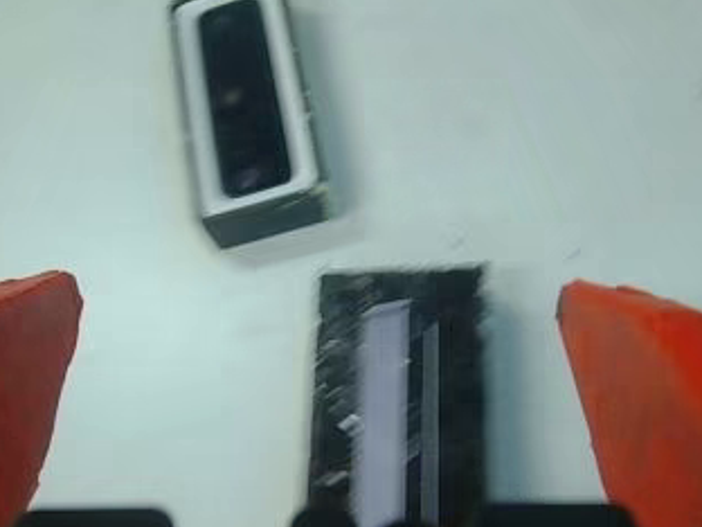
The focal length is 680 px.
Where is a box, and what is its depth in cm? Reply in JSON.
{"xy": [190, 106], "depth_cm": 25.9}
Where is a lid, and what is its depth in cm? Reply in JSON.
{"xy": [399, 386], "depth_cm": 19.9}
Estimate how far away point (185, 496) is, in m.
0.235
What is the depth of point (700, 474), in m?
0.080
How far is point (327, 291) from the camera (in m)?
0.217
